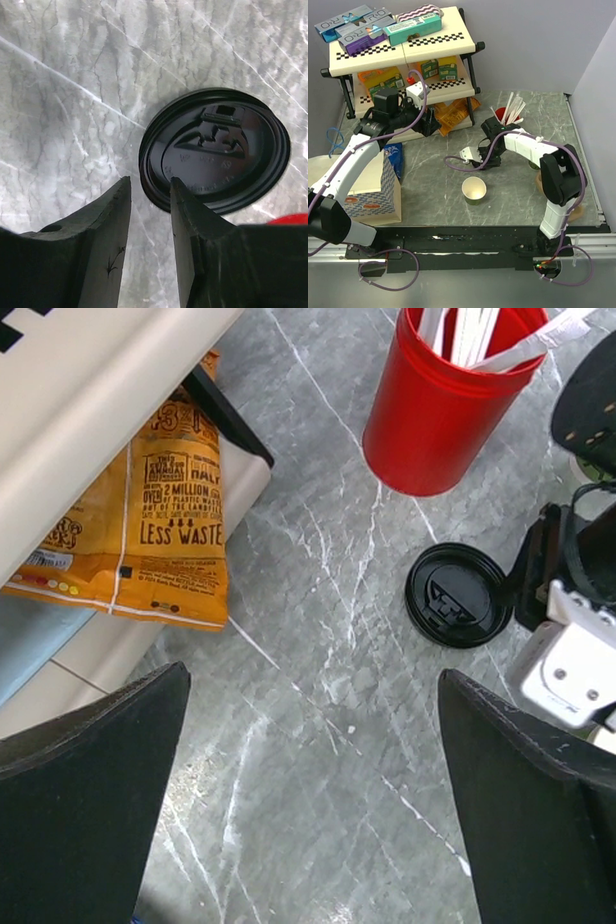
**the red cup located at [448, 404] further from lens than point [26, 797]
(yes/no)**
Yes

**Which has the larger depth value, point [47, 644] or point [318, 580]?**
Point [318, 580]

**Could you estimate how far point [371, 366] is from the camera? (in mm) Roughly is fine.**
512 mm

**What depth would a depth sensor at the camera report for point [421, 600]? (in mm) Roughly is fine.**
422 mm

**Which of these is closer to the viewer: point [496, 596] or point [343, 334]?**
Point [496, 596]

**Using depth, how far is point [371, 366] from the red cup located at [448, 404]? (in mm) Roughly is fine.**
187 mm

